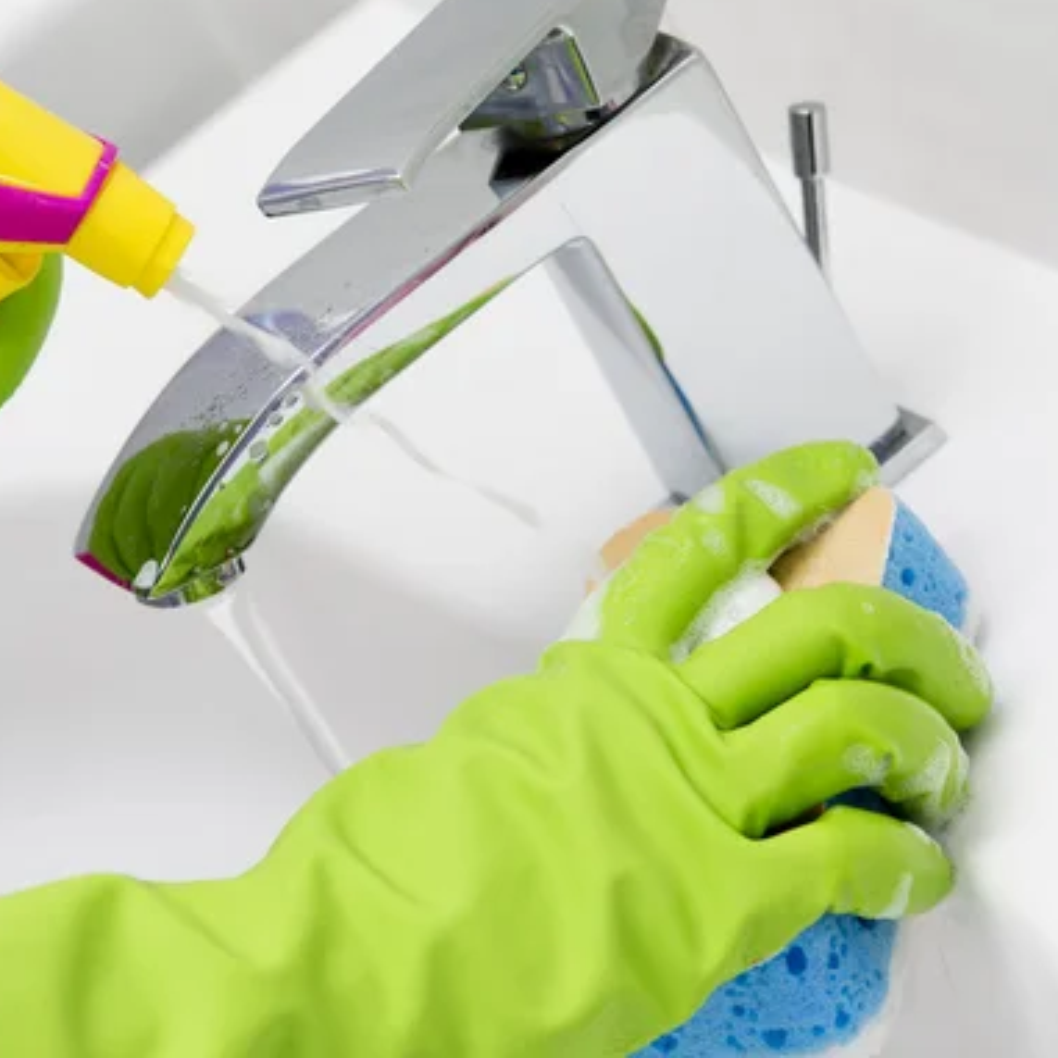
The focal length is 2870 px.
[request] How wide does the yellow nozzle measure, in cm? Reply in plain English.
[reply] The estimated width of the yellow nozzle is 2.4 cm.
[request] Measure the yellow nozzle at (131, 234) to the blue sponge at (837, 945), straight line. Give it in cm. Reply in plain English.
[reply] The yellow nozzle at (131, 234) and the blue sponge at (837, 945) sit about 21.8 cm from each other.
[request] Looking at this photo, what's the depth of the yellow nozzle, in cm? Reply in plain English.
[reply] The distance between the camera and the yellow nozzle comes out to 61.1 cm.
